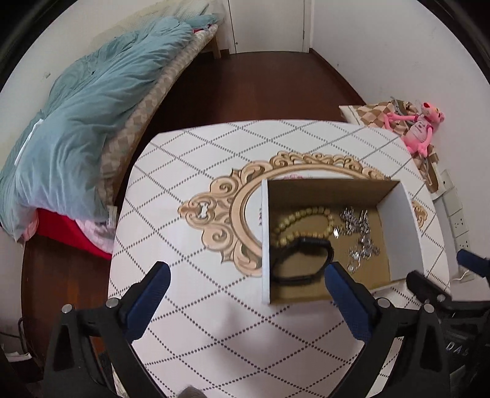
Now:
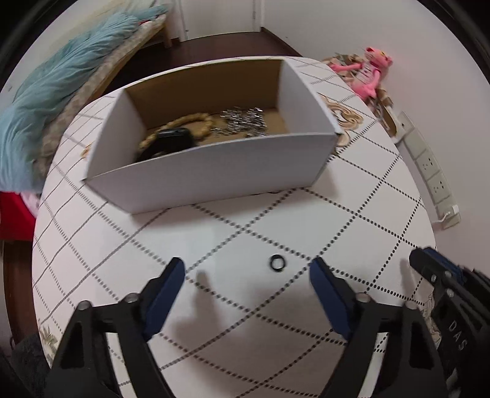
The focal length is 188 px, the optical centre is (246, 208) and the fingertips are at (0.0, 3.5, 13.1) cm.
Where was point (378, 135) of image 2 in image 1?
[434, 230]
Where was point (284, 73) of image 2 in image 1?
[396, 193]
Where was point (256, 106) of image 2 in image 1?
[364, 207]
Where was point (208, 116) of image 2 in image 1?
[330, 214]
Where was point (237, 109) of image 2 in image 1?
[351, 209]
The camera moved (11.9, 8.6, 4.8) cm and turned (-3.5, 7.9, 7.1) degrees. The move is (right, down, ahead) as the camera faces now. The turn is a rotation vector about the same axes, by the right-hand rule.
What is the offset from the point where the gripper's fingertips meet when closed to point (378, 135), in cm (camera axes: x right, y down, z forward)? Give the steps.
Match in image 1: (434, 230)
Lens distortion: too large to triangulate
Estimated depth ≈ 19.6 cm
Right of the camera ≈ 18.1 cm
Down from the camera ≈ -9.9 cm
Offset = (right, down, depth) − fingertips = (18.1, -9.9, 19.6) − (0.0, 3.5, 13.1) = (18.1, -13.4, 6.5) cm
Between the fingers? no
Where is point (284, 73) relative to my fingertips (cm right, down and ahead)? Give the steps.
Match in image 1: (396, 193)
Lens distortion: too large to triangulate
Estimated depth ≈ 15.2 cm
Right of the camera ≈ 3.9 cm
Down from the camera ≈ -13.7 cm
Offset = (right, down, depth) − fingertips = (3.9, -13.7, 15.2) − (0.0, 3.5, 13.1) = (3.9, -17.2, 2.1) cm
Between the fingers? no
